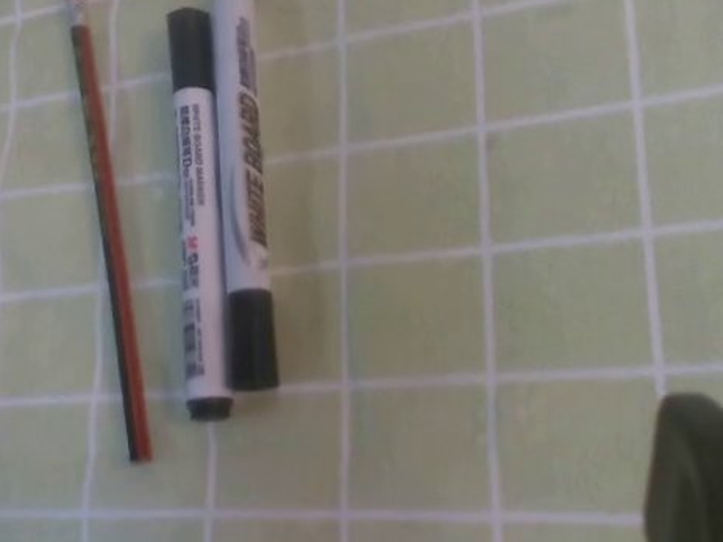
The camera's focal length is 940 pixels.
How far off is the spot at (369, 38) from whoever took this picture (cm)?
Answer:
32.8 centimetres
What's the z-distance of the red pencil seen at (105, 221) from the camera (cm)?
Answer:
34.7 centimetres
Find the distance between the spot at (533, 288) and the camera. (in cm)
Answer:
28.5 centimetres
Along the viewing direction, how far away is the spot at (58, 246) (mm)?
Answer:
356 millimetres
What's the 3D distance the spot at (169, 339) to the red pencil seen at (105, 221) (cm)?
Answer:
5.3 centimetres
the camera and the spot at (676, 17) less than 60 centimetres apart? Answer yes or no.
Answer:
Yes
